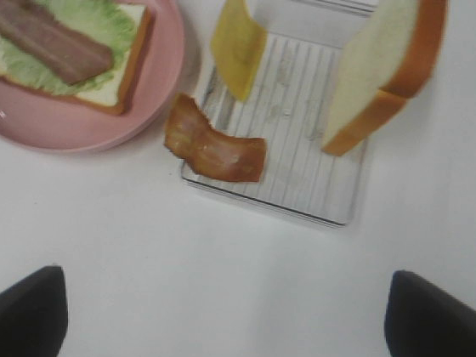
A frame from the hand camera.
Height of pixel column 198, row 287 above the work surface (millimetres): 0
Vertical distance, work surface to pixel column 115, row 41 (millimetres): 29
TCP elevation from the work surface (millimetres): 225
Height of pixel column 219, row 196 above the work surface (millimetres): 0
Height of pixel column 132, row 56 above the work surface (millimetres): 19
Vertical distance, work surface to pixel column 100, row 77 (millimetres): 28
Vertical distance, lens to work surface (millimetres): 350
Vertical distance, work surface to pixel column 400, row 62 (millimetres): 128
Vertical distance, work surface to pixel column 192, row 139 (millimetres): 57
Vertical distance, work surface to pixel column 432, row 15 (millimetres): 138
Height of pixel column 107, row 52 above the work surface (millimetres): 31
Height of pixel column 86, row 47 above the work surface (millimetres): 32
